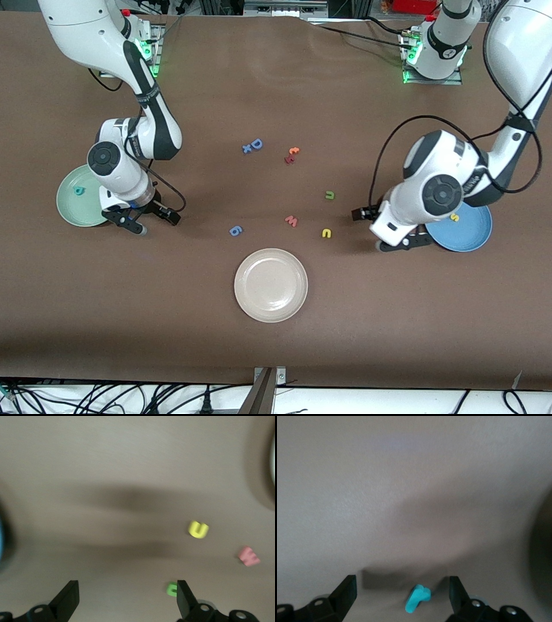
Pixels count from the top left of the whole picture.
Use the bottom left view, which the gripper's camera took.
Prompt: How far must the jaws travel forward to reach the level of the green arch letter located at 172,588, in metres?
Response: About 0.120 metres along the axis.

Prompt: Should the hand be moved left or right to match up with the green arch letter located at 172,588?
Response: Confirmed: right.

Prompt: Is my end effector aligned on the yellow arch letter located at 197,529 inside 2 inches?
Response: no

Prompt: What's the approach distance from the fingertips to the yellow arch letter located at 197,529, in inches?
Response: It's 4.0 inches.

